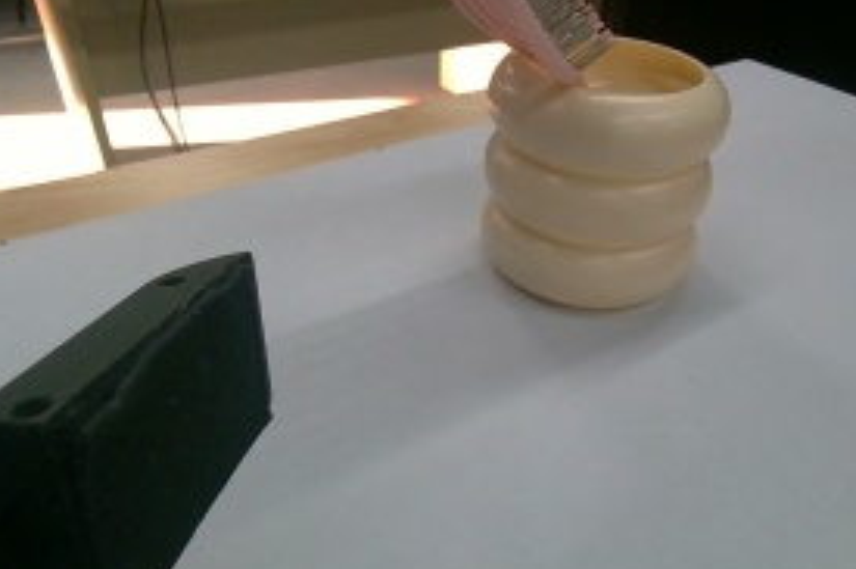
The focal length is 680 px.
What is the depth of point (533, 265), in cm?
29.6
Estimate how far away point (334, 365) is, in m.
0.27
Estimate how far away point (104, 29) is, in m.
1.29
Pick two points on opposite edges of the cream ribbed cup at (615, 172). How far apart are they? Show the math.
Physical size ≈ 9.7 cm
Edges: (488, 169), (712, 175)
Size in pixels = √((712 − 488)² + (175 − 169)²) = 224 px
